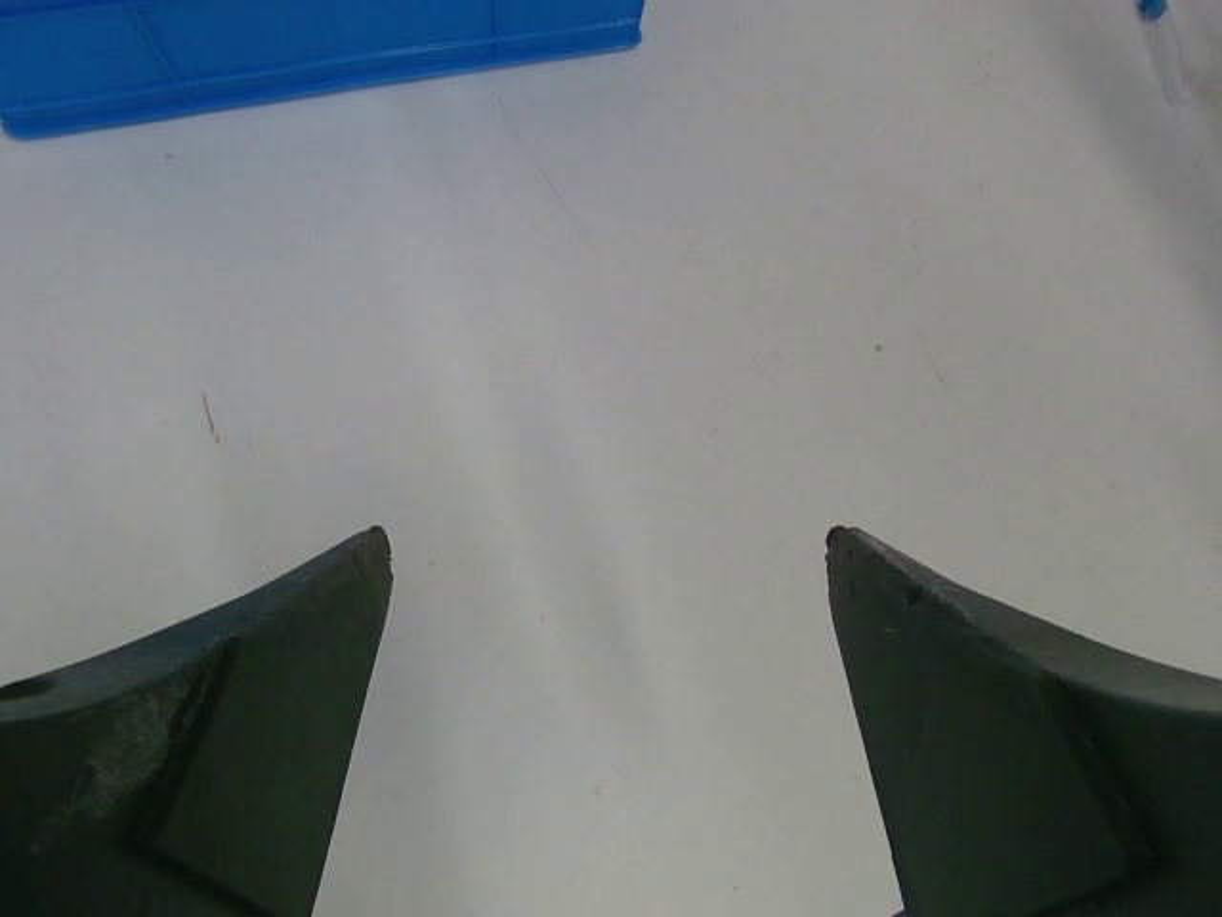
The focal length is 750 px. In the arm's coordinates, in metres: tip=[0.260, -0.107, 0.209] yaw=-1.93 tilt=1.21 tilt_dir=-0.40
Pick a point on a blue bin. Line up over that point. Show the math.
Blue bin: pixel (86, 65)
Going straight down, the gripper lands at: (563, 642)
Offset right in the picture ≈ -0.230 m
Offset up in the picture ≈ 0.257 m
Picture right, in the arm's axes = (cos(yaw), sin(yaw)) = (cos(-1.93), sin(-1.93)) = (-0.352, -0.936)
Picture up, in the arm's axes = (-sin(yaw), cos(yaw)) = (0.936, -0.352)
Move = offset right × picture right + offset up × picture up = -0.230 × (-0.352, -0.936) + 0.257 × (0.936, -0.352) = (0.322, 0.125) m
New position = tip + move = (0.260, -0.107) + (0.322, 0.125) = (0.582, 0.018) m
Distance to move = √(0.322² + 0.125²) = 0.345 m
Already lined up (within 0.02 m)? 0.345 ≥ 0.02, so no
